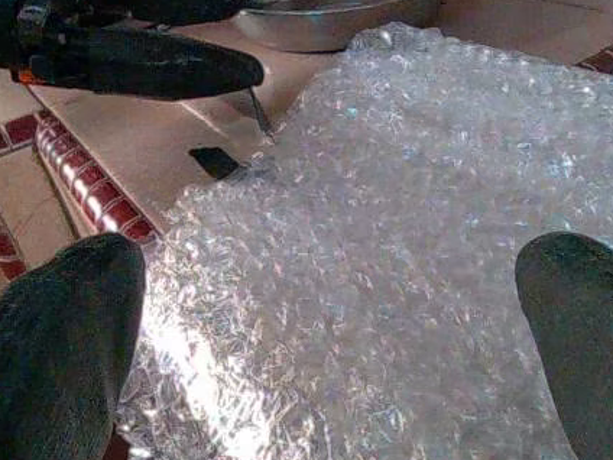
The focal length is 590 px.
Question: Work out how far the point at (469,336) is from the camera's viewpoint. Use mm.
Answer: roughly 131 mm

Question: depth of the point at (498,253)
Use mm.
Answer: roughly 148 mm

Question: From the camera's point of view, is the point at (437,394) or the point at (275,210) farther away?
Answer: the point at (275,210)

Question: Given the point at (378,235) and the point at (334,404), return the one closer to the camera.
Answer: the point at (334,404)

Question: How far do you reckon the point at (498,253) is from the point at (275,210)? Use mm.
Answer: roughly 72 mm

